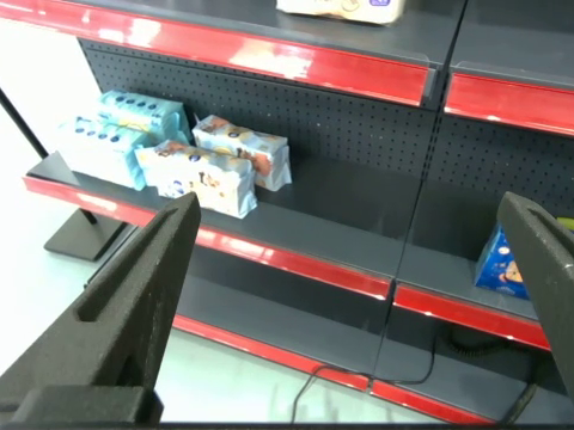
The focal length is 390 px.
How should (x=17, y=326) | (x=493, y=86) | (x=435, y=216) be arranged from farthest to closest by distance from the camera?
(x=17, y=326), (x=435, y=216), (x=493, y=86)

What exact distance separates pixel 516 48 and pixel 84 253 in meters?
1.399

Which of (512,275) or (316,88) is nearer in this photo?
(512,275)

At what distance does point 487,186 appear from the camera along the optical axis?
2.582 feet

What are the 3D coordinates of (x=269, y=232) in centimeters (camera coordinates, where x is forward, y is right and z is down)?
(76.5, -3.1, 3.4)

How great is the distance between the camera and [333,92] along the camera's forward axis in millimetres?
789

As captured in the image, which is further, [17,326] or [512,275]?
[17,326]

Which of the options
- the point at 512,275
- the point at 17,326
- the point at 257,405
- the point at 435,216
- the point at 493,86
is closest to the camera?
the point at 493,86

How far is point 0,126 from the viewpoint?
1.967m

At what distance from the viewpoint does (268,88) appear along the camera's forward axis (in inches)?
33.24

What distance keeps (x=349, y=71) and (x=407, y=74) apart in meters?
0.062

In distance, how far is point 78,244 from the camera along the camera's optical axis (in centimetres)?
143.0

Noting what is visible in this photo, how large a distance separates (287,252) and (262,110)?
1.145 ft

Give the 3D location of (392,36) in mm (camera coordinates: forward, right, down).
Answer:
(434, 120, -202)

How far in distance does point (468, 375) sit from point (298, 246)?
55.2 centimetres

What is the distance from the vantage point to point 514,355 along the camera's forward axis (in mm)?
919

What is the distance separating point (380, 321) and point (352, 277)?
0.367m

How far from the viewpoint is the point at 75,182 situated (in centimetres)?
90.9

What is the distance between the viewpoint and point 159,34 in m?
0.501

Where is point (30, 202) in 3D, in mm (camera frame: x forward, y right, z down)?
(1632, -1002, -49)

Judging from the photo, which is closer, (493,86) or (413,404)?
(493,86)

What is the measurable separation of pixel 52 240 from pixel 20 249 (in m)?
0.124

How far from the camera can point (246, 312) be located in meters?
1.049
